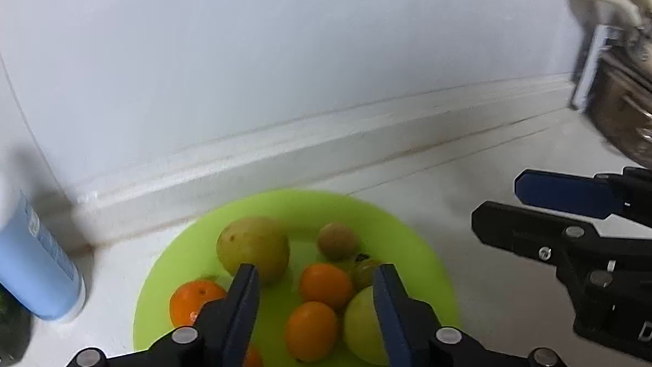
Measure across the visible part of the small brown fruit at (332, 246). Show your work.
Physical size ~ 2.9 cm
Opposite edges: (322, 255), (353, 230)
Apparent size = sqrt((353 - 322)**2 + (255 - 230)**2) = 40 px
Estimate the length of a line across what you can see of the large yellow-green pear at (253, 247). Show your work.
Physical size ~ 5.0 cm
Opposite edges: (218, 237), (289, 257)
Apparent size = sqrt((289 - 218)**2 + (257 - 237)**2) = 74 px
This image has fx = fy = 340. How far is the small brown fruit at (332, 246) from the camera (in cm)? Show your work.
Depth = focal length * physical size / apparent size = 340 * 2.9 / 40 = 24.6 cm
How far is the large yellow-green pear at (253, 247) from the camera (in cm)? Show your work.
Depth = focal length * physical size / apparent size = 340 * 5.0 / 74 = 23.0 cm
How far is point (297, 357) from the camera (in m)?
0.19
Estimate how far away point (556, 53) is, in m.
0.39
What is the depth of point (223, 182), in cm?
28.7
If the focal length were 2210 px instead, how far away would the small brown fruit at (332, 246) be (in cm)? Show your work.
Depth = focal length * physical size / apparent size = 2210 * 2.9 / 40 = 160.2 cm
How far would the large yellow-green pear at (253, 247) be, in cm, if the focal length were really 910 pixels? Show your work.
Depth = focal length * physical size / apparent size = 910 * 5.0 / 74 = 61.5 cm
